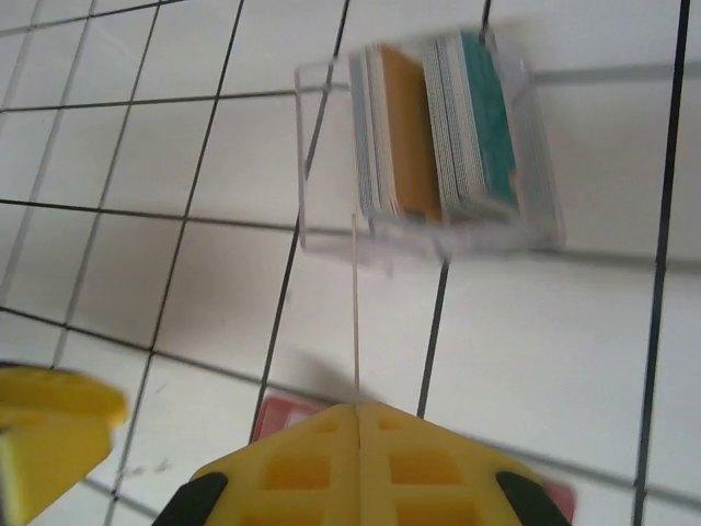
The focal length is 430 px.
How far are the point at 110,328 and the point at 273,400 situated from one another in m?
0.159

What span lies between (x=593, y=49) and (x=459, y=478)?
25.2 centimetres

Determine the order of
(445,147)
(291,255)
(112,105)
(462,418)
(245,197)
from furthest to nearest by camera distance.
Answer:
1. (112,105)
2. (245,197)
3. (291,255)
4. (462,418)
5. (445,147)

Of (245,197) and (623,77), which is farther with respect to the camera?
(245,197)

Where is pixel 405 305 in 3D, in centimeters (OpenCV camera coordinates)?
(3.1, 2.1, 24.4)

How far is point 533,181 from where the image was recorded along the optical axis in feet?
0.753

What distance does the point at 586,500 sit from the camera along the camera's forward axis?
0.632ft

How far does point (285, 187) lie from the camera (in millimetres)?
294

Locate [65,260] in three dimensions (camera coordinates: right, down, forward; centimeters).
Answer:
(-24.7, -0.6, 37.1)

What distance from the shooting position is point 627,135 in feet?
0.711

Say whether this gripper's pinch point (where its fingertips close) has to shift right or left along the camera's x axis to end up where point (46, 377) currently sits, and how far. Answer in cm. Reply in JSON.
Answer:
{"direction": "left", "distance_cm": 15.0}

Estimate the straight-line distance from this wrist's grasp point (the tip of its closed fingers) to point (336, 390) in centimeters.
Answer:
16.1

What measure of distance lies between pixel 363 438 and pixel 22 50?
605mm

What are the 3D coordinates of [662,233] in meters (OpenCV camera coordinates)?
(0.147, -0.016, 0.202)

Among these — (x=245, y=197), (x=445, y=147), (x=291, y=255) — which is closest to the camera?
(x=445, y=147)

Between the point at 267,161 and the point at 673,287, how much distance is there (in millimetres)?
248

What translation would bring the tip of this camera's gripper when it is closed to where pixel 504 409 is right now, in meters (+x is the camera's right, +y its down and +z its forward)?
(0.074, 0.036, 0.120)

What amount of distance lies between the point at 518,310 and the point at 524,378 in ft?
0.110

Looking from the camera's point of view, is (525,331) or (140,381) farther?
(140,381)

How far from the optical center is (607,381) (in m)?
0.199

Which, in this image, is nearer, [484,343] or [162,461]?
[484,343]

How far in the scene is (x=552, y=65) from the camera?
0.785 feet

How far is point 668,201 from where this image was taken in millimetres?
204

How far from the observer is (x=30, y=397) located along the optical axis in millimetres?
199

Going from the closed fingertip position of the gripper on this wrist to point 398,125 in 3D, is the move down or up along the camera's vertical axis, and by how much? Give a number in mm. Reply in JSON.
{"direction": "up", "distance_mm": 100}

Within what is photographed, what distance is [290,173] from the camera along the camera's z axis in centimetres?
29.5

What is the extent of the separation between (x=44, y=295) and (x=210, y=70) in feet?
0.788
